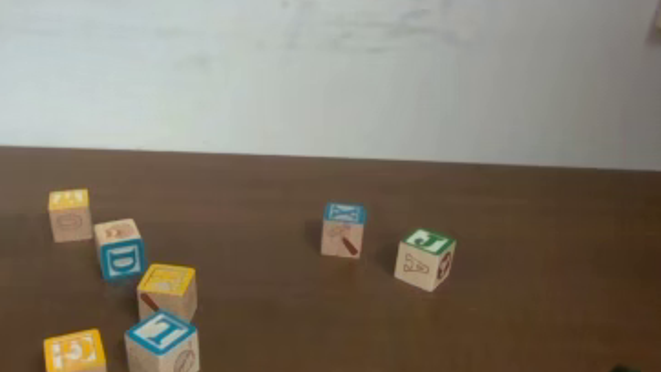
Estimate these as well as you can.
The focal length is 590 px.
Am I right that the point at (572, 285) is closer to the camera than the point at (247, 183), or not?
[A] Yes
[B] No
A

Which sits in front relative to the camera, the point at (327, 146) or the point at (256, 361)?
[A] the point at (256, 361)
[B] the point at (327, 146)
A

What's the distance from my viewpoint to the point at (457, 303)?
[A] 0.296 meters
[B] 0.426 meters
B

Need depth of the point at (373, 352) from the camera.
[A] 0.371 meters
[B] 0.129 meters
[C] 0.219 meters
A

